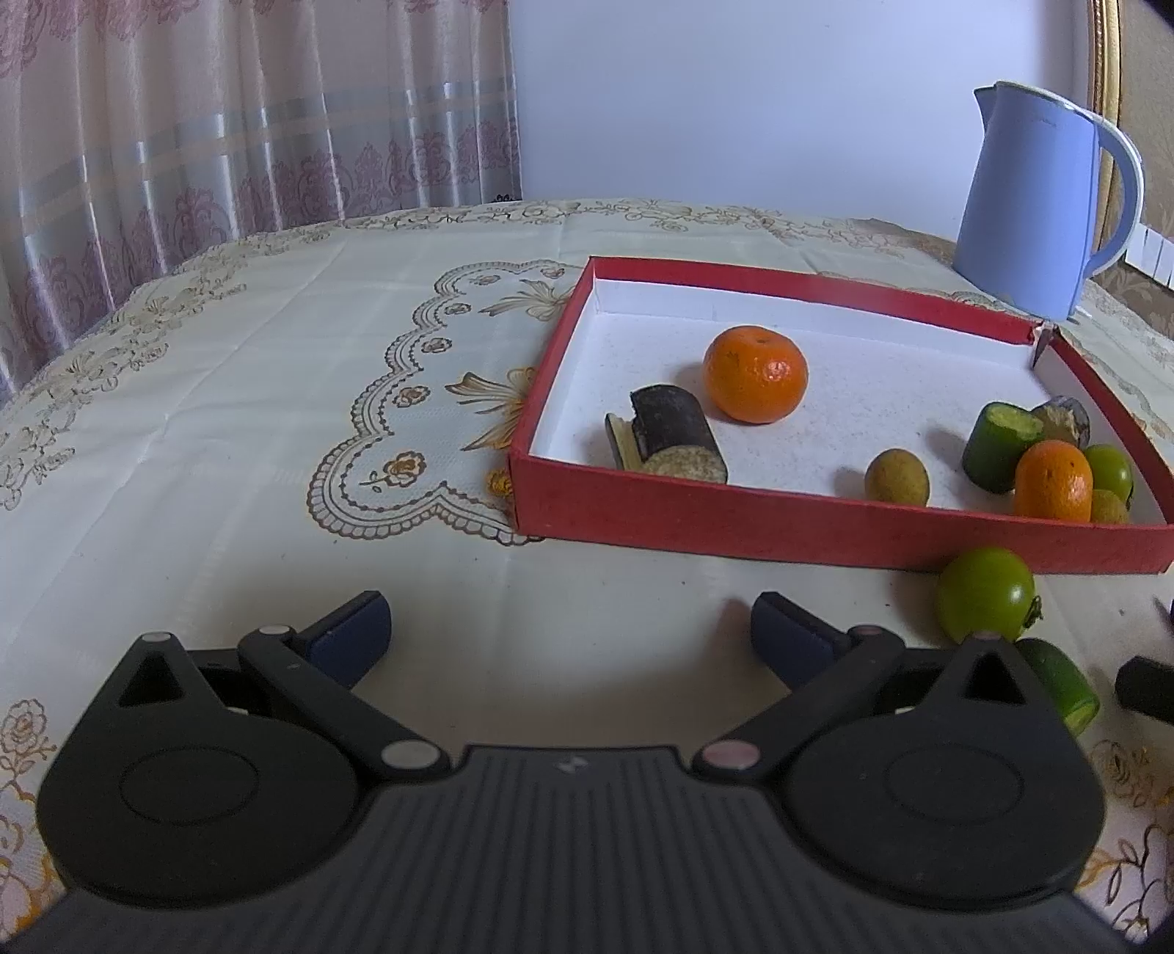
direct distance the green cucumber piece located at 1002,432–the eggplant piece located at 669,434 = 14.7 cm.
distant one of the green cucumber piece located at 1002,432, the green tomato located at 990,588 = The green cucumber piece.
